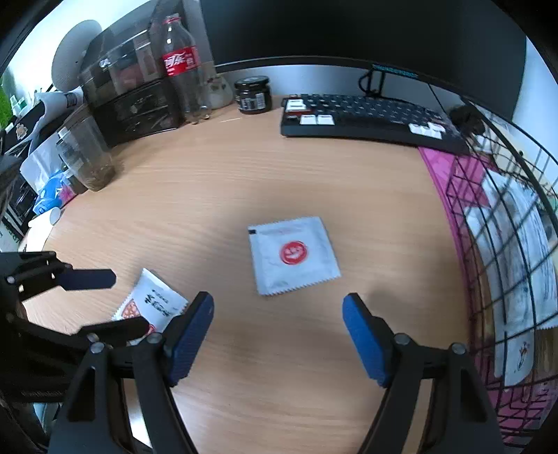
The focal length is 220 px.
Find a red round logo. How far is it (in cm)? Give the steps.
Location: (294, 253)
Edge pixels: (279, 256), (307, 249)
Size in the image = sqrt((307 - 279)**2 + (256 - 249)**2) = 29 px
Real size ~ 2.3 cm
Distance from the camera = focal length * real size / size in the image = 220 * 2.3 / 29 = 17.4 cm
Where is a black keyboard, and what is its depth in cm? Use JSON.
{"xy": [366, 119], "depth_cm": 26.2}
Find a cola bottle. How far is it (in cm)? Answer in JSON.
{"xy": [180, 66], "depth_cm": 25.3}
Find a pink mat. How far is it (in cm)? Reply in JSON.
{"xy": [449, 175], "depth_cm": 19.9}
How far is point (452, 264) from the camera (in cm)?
14.6
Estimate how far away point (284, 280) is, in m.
0.160
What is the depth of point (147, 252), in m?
0.191
